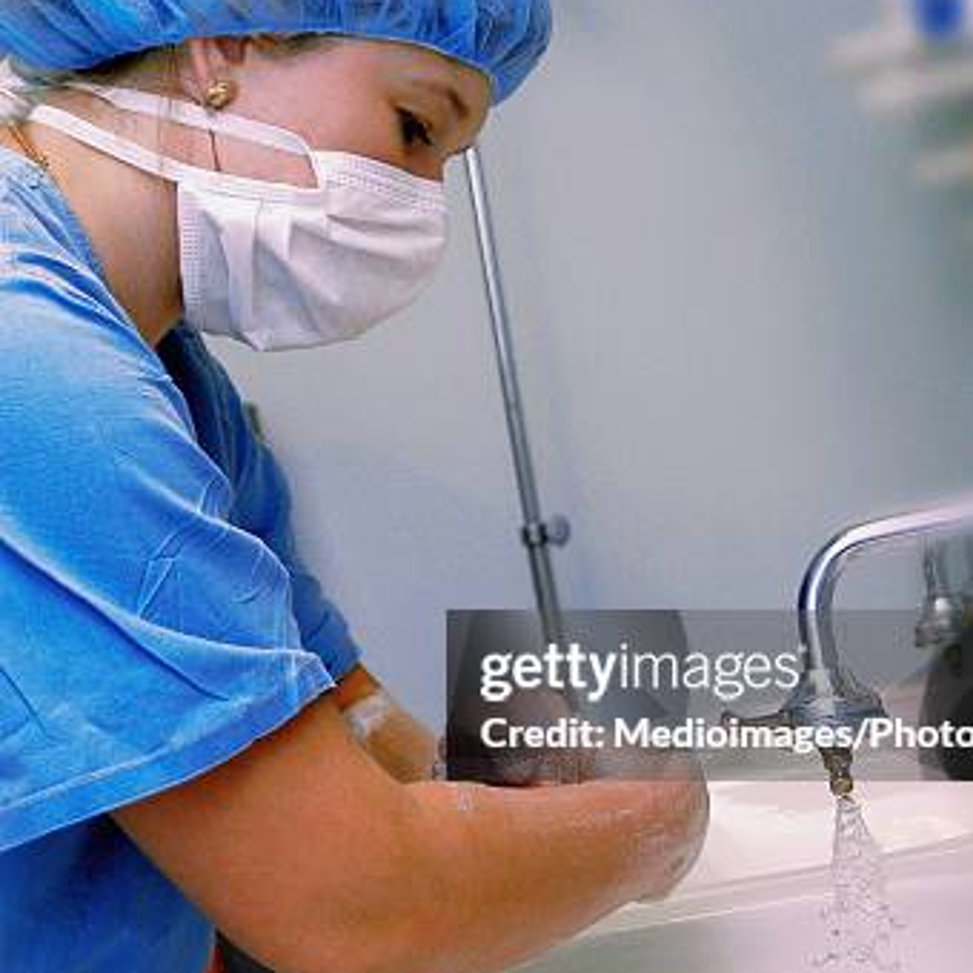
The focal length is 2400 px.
By my estimate, the white surgical mask is 1.31 metres from the camera.
The metal pole is at a depth of 1.37 metres.
Relative to the camera, the chrome faucet sits at a depth of 1.26 metres.
By my estimate, pixel (507, 367) is 1.37 metres from the camera.
